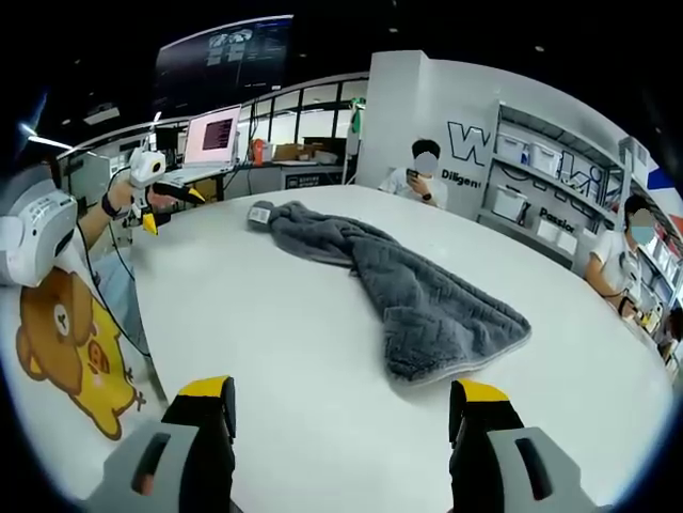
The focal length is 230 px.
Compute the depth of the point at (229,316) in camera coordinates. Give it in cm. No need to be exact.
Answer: About 27 centimetres
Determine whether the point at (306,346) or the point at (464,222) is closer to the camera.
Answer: The point at (306,346)
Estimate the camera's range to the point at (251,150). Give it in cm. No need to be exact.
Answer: About 211 centimetres
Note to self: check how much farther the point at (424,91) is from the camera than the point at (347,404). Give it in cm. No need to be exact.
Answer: About 171 centimetres
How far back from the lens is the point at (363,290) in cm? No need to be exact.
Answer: About 36 centimetres
